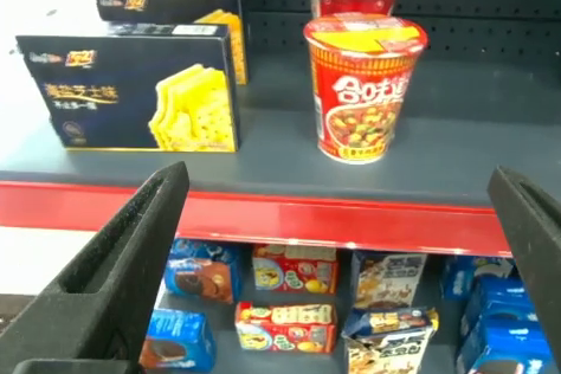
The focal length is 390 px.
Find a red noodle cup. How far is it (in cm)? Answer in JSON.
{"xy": [367, 46], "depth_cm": 26.3}
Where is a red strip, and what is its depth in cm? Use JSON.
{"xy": [253, 218], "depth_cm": 30.8}
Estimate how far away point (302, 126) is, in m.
0.371
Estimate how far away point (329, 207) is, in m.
0.301
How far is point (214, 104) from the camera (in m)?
0.311
